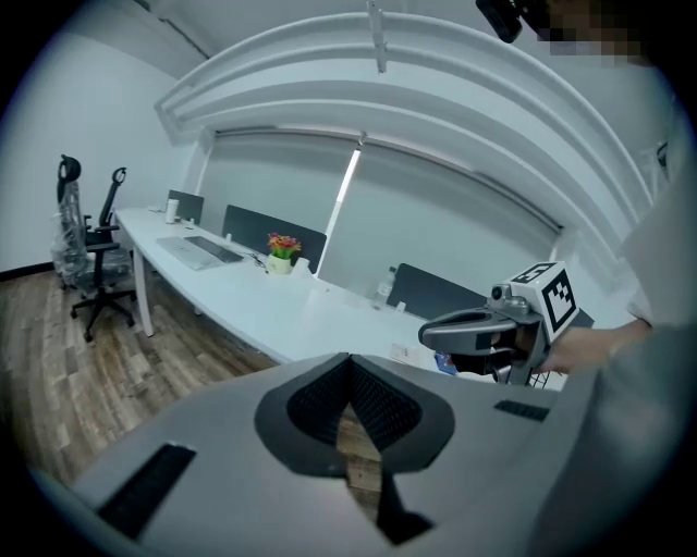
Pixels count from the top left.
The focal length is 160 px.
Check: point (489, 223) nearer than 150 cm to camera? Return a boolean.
True

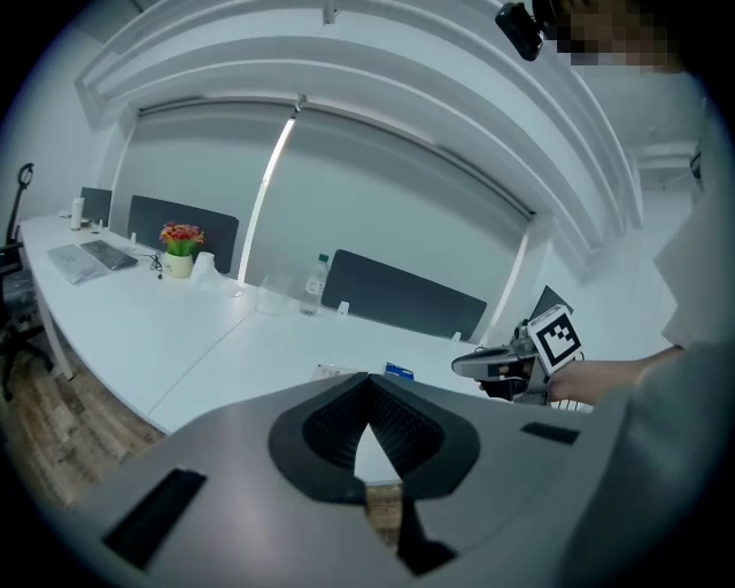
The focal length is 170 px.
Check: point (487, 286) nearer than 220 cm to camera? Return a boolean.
True

